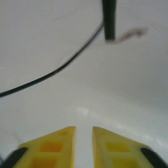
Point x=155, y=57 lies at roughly 12.6 centimeters from the camera.
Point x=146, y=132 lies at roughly 13.7 centimeters from the camera.
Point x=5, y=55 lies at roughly 22.0 centimeters from the camera.
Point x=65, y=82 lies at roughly 17.4 centimeters from the camera.
